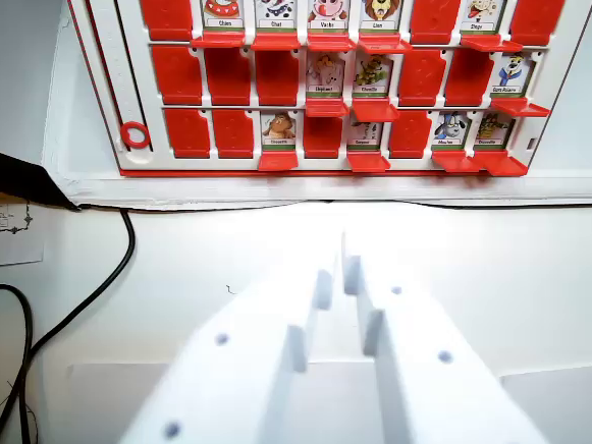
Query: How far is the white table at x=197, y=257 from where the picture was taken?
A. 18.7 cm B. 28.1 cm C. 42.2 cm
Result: B.
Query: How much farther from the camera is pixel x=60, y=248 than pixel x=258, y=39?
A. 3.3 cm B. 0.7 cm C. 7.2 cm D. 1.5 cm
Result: C.
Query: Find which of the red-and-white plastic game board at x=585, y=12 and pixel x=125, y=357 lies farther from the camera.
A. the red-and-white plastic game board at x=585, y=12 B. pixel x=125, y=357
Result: B.
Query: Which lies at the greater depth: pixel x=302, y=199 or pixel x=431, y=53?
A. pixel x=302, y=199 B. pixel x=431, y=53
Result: A.
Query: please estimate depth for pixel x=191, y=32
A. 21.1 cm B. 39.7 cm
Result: A.
